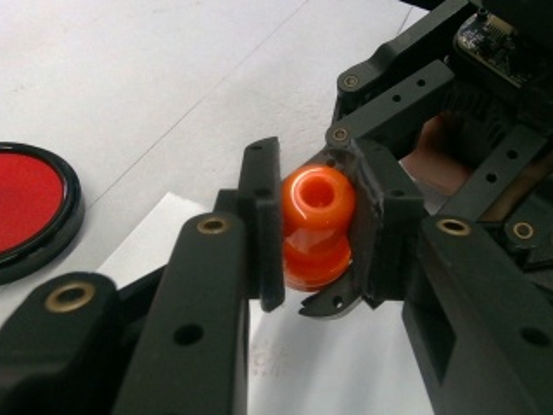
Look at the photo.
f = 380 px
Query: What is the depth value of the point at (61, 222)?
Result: 0.158 metres.
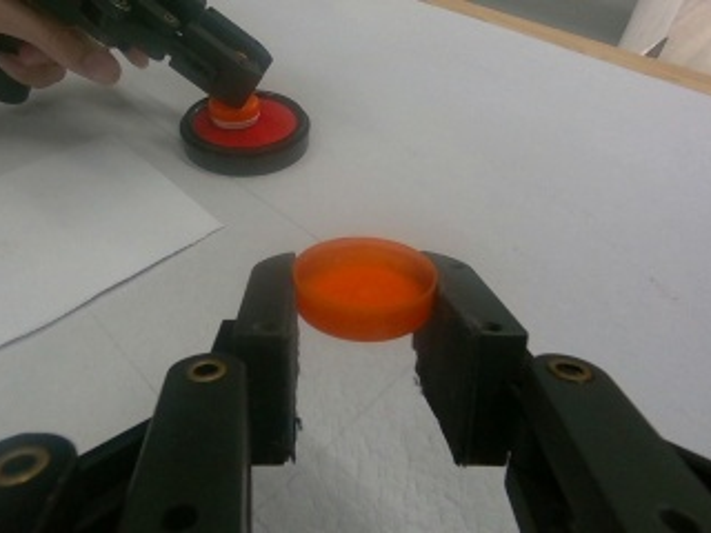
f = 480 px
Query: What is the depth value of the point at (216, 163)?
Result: 0.235 metres.
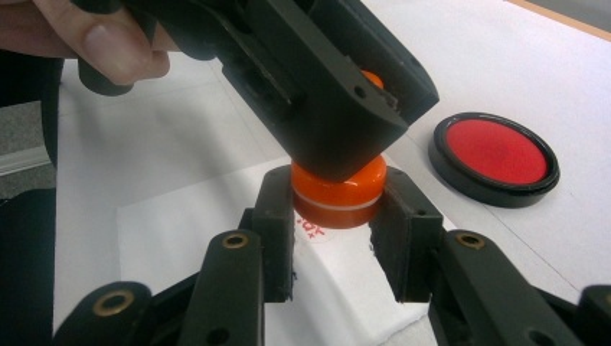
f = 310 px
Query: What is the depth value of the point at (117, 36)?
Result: 0.078 metres.
